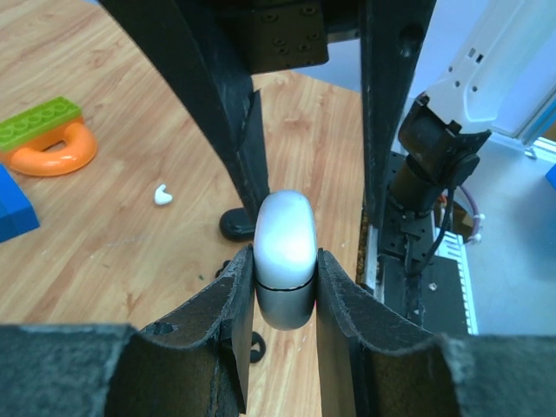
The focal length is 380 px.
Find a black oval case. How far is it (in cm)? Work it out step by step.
Location: (237, 228)
Edges: (234, 208), (239, 241)
Size in pixels = √((239 − 234)² + (241 − 208)²) = 33 px
Physical size ≈ 3.6 cm
Distance from the camera = focal length × physical size ÷ size in pixels = 380 × 3.6 ÷ 33 = 41.5 cm
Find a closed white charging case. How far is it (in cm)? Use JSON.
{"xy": [287, 240], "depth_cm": 12.5}
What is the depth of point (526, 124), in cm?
70.6
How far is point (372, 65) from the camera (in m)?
0.119
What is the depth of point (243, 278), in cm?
11.3
